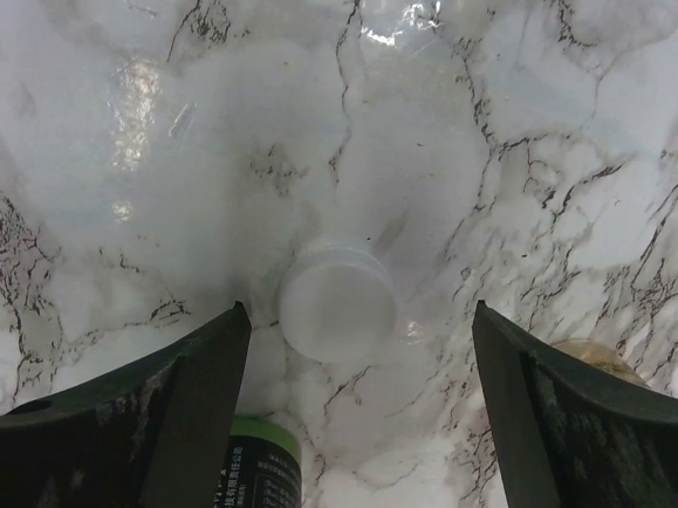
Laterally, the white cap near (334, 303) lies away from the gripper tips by 0.8 centimeters to the left.
